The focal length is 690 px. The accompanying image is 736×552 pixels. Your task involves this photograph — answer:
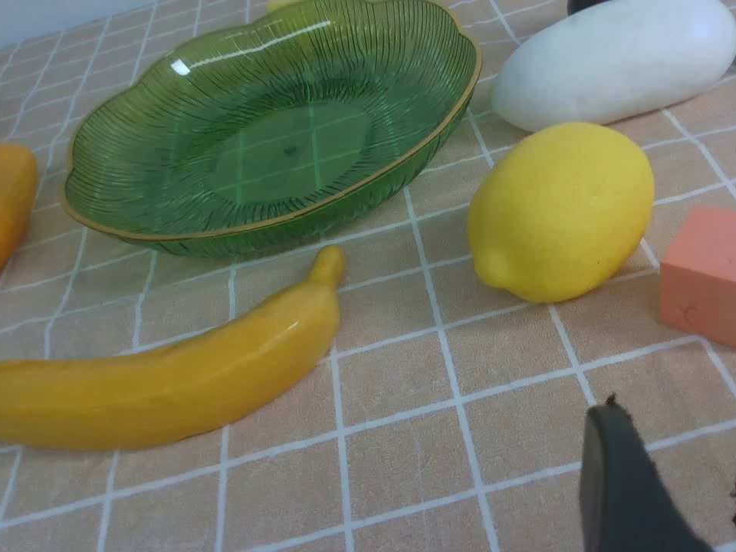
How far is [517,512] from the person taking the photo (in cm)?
22.9

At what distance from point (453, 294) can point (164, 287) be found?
15.8cm

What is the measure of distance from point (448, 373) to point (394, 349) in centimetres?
2.8

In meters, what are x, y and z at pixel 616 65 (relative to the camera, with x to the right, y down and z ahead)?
(0.122, -0.104, 0.339)

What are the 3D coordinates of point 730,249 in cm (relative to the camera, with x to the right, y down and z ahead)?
(12.7, -0.9, 23.7)

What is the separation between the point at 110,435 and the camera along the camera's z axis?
0.945 feet

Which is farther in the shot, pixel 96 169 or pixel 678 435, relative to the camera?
pixel 96 169

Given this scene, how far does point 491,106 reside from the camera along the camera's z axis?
41.3cm

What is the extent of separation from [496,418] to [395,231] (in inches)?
5.00

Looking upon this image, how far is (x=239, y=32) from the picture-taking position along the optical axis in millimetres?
501

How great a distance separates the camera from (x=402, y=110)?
433 mm

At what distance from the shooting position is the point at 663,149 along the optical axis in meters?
0.339

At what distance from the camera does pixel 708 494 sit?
0.214 m

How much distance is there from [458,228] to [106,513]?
0.646 feet

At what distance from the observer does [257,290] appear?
1.152 ft

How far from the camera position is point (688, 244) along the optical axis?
0.245 meters

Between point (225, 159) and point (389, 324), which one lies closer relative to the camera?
point (389, 324)

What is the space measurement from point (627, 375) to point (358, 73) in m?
0.301

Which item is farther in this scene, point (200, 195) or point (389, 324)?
point (200, 195)

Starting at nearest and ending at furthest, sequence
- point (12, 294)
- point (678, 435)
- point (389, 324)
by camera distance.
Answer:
point (678, 435), point (389, 324), point (12, 294)

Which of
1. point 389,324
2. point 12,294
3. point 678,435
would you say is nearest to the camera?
point 678,435

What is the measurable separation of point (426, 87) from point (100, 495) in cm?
28.8

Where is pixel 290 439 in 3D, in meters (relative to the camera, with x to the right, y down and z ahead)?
(-0.031, 0.065, 0.279)
